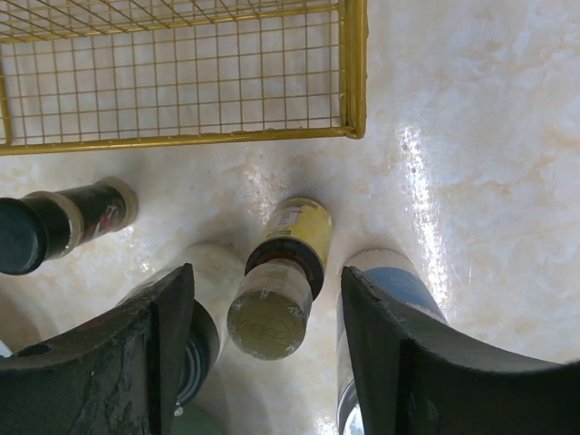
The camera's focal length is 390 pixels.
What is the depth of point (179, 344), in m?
0.123
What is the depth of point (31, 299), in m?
0.329
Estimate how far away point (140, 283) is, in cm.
31.1
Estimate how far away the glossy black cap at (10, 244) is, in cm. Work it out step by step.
Real size ≈ 3.9 cm
Edges: (10, 198), (10, 274)
Apparent size = 274 − 198 = 76 px
Distance = focal length × real size ÷ apparent size = 390 × 3.9 ÷ 76 = 20.0 cm
